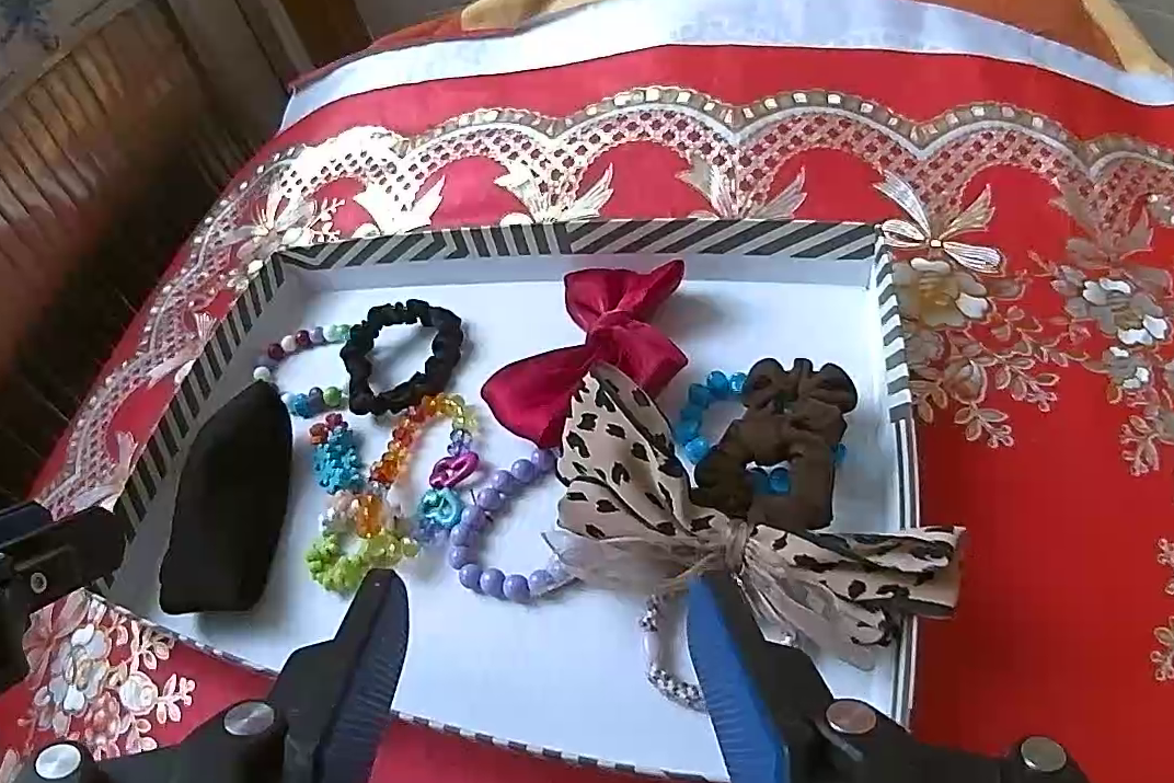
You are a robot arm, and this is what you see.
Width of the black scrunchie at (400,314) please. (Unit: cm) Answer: About 5.8 cm.
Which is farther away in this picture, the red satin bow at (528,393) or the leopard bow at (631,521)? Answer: The red satin bow.
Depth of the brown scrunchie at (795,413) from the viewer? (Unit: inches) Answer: About 8.8 in.
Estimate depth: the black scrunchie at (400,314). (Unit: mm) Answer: About 332 mm.
